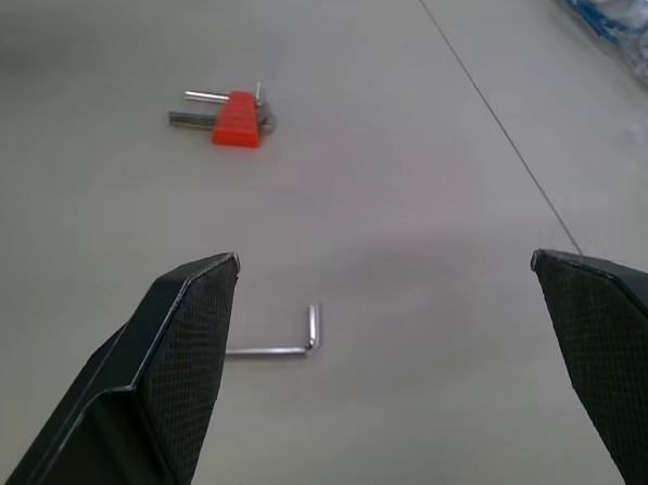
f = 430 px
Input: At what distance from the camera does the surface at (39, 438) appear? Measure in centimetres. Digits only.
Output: 5.3
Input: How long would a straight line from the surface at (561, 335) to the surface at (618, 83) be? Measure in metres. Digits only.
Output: 0.413
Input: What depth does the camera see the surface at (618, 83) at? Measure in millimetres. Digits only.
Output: 393
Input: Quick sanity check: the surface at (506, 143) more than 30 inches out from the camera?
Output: no
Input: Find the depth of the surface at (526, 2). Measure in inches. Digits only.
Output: 17.8
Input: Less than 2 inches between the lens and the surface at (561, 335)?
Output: no
